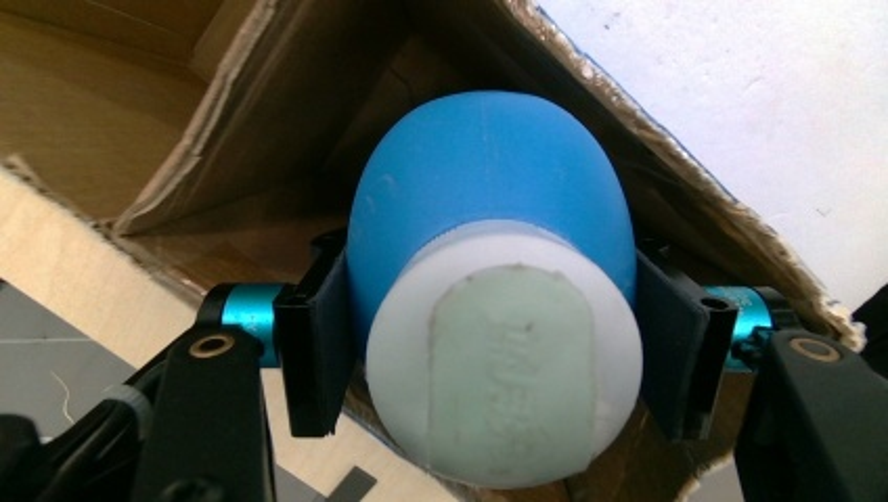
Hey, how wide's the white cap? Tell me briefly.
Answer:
My estimate is 3.8 cm.
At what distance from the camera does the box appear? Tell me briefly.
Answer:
19.7 cm.
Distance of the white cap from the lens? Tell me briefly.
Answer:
It's about 6.2 cm away.
